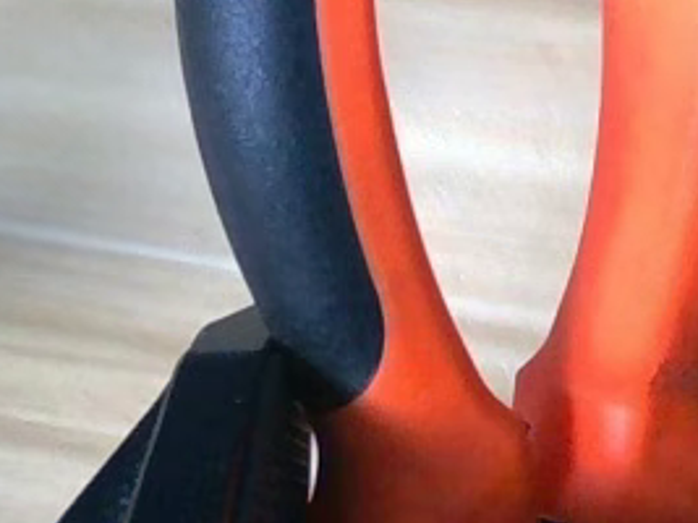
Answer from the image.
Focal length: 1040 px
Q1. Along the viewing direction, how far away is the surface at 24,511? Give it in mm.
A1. About 244 mm

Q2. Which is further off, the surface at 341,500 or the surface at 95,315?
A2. The surface at 95,315

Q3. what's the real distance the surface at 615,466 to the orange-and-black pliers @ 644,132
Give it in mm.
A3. About 29 mm

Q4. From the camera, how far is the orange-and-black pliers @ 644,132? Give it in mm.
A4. About 87 mm

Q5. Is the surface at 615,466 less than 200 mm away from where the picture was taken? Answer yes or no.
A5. Yes

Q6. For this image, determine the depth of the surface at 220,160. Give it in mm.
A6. About 77 mm

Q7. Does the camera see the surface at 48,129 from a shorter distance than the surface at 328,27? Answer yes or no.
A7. No

